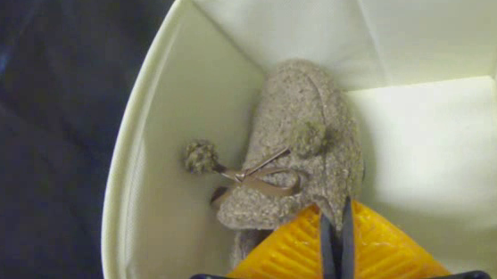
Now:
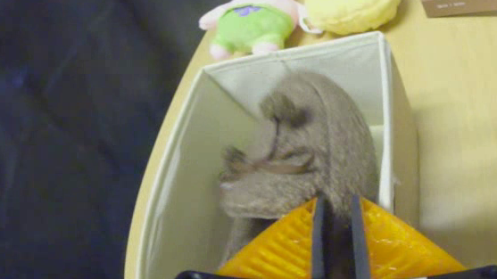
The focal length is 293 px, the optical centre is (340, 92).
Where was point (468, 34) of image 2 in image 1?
out of view
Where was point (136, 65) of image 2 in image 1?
[106, 29]
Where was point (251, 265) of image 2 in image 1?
on the gripper
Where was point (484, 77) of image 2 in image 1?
out of view
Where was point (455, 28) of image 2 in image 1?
out of view
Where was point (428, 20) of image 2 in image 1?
out of view
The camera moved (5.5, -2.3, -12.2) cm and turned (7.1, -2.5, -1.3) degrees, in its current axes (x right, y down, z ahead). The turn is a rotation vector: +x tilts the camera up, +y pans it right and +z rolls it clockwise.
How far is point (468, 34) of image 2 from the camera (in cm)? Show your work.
Match in image 1: out of view, so can't triangulate
Depth by eye ≈ 41.2 cm
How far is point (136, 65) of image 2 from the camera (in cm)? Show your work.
Match in image 1: (106, 29)
Lens distortion: too large to triangulate
Depth by eye ≈ 59.7 cm
